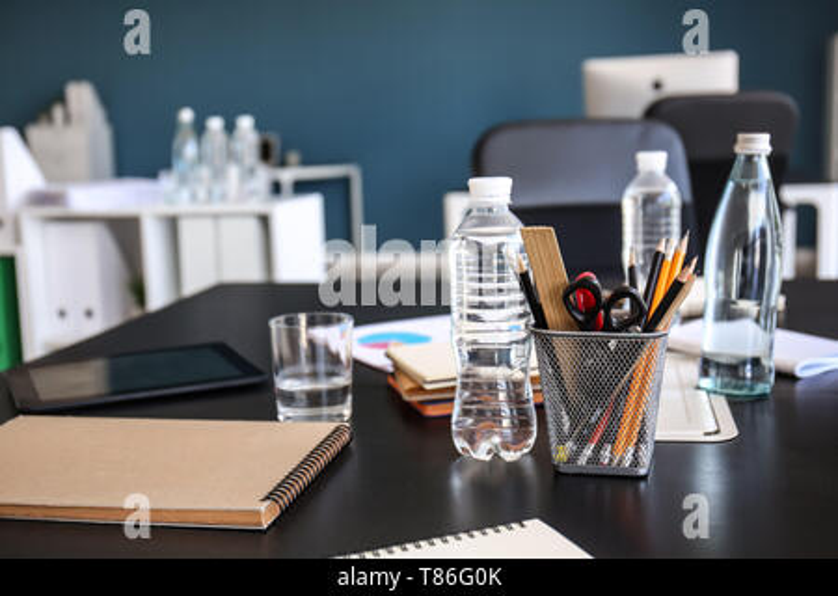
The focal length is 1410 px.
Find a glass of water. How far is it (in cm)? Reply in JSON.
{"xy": [313, 365], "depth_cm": 121.3}
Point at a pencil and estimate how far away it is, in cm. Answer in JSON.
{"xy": [647, 375], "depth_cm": 106.4}
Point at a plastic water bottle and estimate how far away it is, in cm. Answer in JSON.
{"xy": [492, 328], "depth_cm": 124.8}
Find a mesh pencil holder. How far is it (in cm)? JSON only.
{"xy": [602, 399], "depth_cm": 107.2}
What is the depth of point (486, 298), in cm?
126.3
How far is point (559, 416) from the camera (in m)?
1.08
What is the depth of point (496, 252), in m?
1.28
